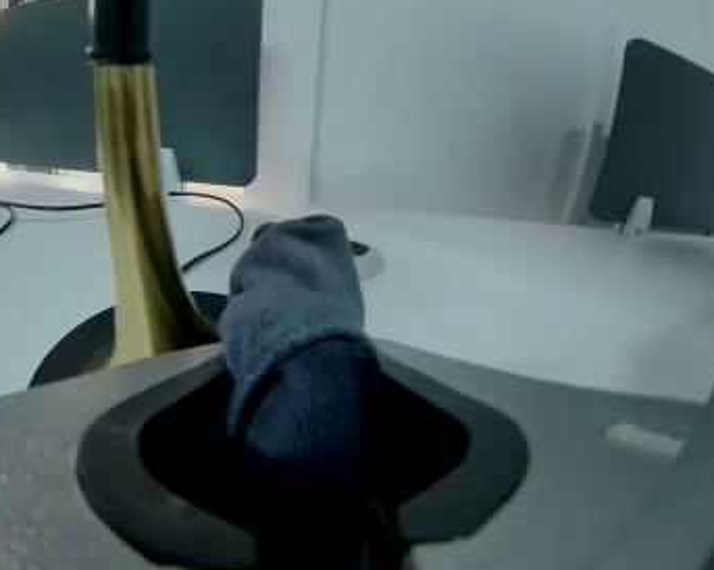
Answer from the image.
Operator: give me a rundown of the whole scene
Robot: A bunched piece of dark blue fabric sits at the black-rimmed opening of a grey part in the foreground. Behind it is a white surface with a brass-coloured stem on a round dark base at the left and a black cable. Dark panels stand at the back left and right against a pale wall.
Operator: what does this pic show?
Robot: A close-up over a white work surface, with a bunched blue fabric item in front and a gold-coloured stand to its left.
Operator: Give me the depth of pixel (x=431, y=375).
Robot: About 8.9 centimeters
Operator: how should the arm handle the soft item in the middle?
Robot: Pinch a fold and lift gently
Operator: I'm wondering how far pixel (x=277, y=277) is from the brass stem @ (x=128, y=221).
Robot: About 4.9 centimeters
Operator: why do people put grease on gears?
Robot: It cuts friction and wear between the teeth.
